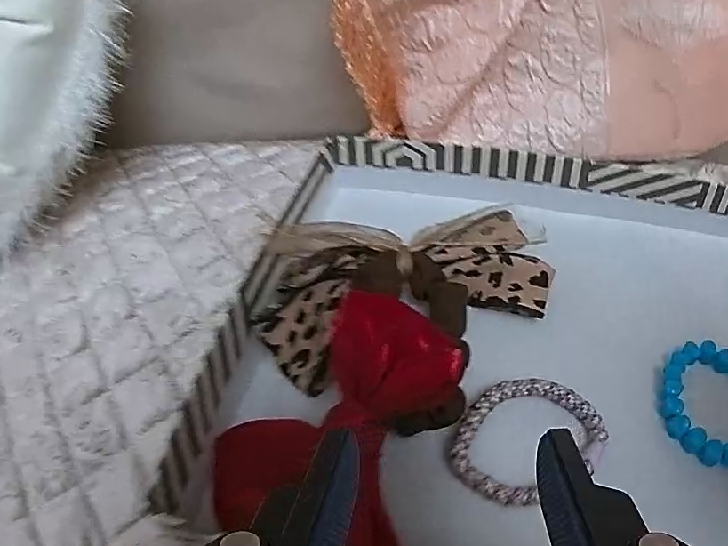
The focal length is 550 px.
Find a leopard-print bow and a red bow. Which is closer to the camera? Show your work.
Leopard-print bow: at (453, 264), depth ≈ 25.2 cm
Red bow: at (395, 364), depth ≈ 19.0 cm
Comparison: 19.0 < 25.2
Closer: red bow
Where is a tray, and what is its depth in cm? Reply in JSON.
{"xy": [656, 260], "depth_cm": 28.4}
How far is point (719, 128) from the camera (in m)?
0.329
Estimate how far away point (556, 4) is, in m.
0.312
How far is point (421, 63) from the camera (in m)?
0.335
